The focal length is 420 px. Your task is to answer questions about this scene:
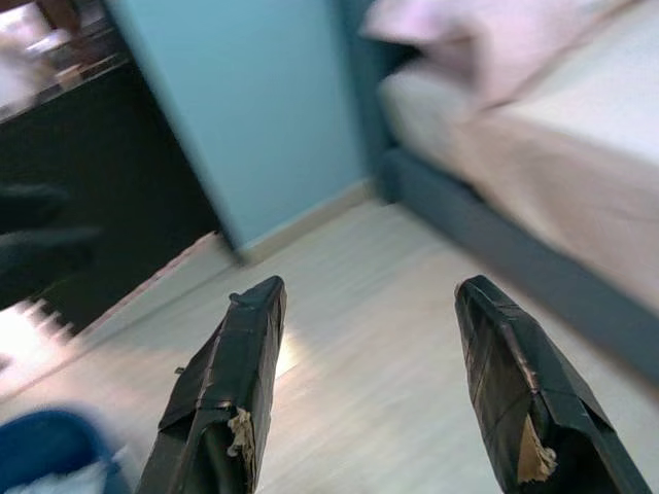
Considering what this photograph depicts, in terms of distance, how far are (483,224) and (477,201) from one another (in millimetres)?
61

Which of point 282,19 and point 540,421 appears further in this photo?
point 282,19

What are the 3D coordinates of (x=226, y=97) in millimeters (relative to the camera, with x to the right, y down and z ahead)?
(-216, -306, 886)

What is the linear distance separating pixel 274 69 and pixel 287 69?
0.03m

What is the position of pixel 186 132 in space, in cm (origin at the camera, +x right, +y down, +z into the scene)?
(-30.3, -23.4, 89.8)

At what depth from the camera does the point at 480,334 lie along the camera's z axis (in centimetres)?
8.8

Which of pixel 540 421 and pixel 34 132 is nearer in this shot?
pixel 540 421

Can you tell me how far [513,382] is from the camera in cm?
7.4

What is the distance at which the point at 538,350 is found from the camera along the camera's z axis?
0.07m

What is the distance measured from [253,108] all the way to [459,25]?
0.45m

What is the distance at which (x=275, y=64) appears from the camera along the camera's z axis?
0.88 m

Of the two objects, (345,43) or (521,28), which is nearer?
(521,28)

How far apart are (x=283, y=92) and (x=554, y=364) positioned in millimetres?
930

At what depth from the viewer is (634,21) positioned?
72.2 centimetres

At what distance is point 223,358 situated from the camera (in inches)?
2.83

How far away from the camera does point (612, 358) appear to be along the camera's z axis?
81.9cm

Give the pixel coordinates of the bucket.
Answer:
(40,453)

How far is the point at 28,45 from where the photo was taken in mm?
1135
